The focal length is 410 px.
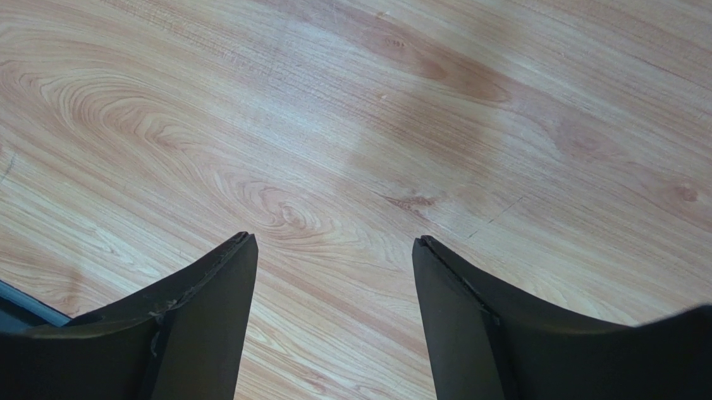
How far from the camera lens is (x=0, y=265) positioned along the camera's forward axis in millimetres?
285

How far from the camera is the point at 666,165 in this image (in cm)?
17.2

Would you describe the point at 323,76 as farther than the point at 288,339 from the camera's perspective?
No

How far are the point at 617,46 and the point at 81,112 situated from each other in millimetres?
261

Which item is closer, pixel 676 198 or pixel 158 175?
pixel 676 198

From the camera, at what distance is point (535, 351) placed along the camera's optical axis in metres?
0.06

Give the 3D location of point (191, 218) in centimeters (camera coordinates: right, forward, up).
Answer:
(-9.6, 23.2, -1.1)

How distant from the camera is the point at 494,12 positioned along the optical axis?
0.16 metres

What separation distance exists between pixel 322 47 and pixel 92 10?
12.1cm

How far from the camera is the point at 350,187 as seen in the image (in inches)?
8.03

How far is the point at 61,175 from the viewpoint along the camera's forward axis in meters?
0.24

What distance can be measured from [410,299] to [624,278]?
0.329 ft

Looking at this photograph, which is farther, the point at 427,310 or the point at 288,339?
the point at 288,339

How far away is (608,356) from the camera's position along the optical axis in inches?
1.87

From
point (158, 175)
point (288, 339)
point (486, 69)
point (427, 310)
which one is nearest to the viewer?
point (427, 310)

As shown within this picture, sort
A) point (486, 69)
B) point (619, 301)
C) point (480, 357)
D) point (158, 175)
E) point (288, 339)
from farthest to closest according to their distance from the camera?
point (288, 339), point (158, 175), point (619, 301), point (486, 69), point (480, 357)

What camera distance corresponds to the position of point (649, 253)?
0.19 meters

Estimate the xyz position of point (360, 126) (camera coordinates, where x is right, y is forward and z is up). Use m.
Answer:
(0.002, 0.191, 0.034)

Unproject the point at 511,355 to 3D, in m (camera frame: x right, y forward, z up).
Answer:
(0.024, 0.066, -0.025)

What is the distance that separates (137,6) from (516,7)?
6.75 inches

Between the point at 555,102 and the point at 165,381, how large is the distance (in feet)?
0.55

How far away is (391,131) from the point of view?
189 millimetres

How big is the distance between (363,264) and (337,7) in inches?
5.00
